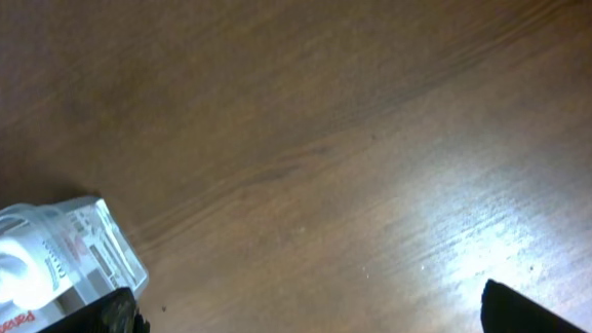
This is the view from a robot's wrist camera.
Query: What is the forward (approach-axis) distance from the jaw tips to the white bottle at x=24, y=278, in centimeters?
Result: 12.0
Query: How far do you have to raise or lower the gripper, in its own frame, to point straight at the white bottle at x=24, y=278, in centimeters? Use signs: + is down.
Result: 9.3
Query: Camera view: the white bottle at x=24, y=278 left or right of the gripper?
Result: left
